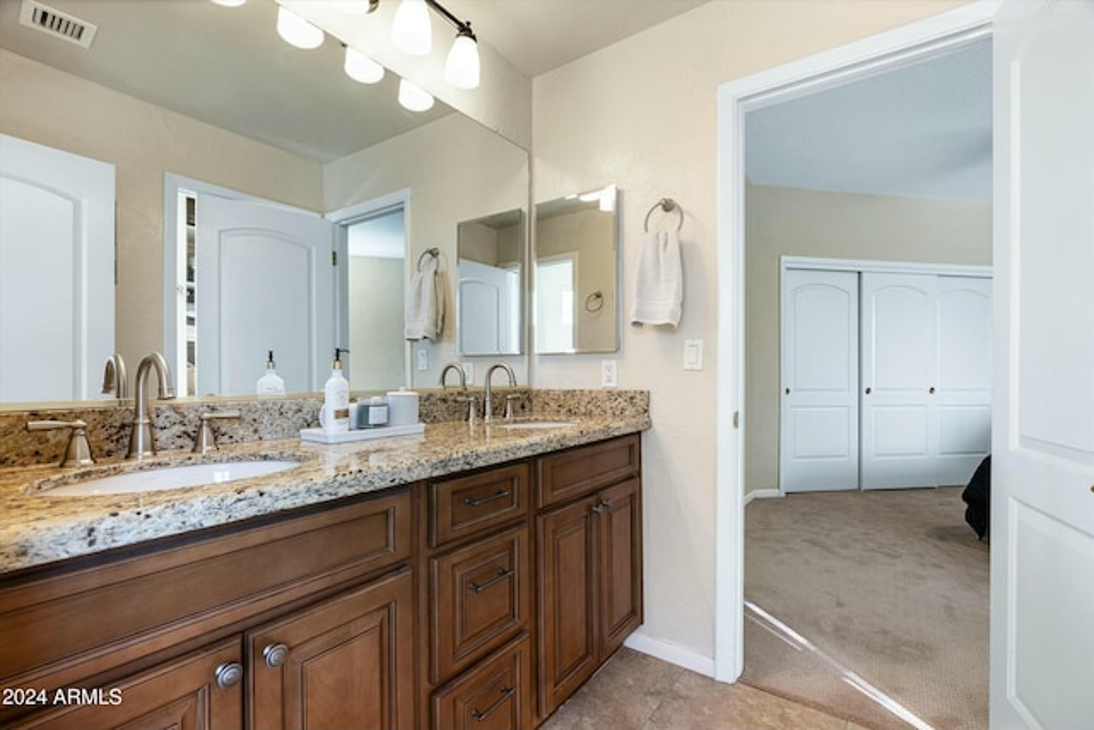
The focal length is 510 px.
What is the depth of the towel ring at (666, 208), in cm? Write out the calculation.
Edges: (644, 218), (683, 218)
Real span ≈ 14.9 cm
Span in the image = 683 − 644 = 39 px
Depth = focal length × real span ÷ span in the image = 510 × 14.9 ÷ 39 = 194.8 cm
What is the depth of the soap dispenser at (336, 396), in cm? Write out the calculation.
Edges: (335, 349), (334, 434)
Real span ≈ 23.9 cm
Span in the image = √((335 − 334)² + (434 − 349)²) = 85 px
Depth = focal length × real span ÷ span in the image = 510 × 23.9 ÷ 85 = 143.4 cm
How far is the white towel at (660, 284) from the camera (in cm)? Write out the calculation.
Edges: (662, 229), (656, 326)
Real span ≈ 36.3 cm
Span in the image = √((662 − 656)² + (326 − 229)²) = 97 px
Depth = focal length × real span ÷ span in the image = 510 × 36.3 ÷ 97 = 190.9 cm
